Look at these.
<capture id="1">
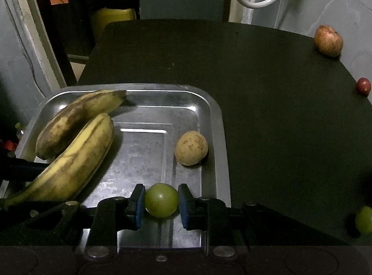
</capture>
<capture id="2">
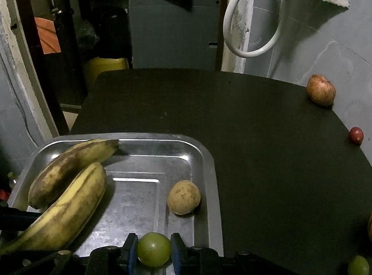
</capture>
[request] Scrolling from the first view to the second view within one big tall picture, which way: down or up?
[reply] up
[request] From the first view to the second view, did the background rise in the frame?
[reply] no
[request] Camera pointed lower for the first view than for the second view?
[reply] yes
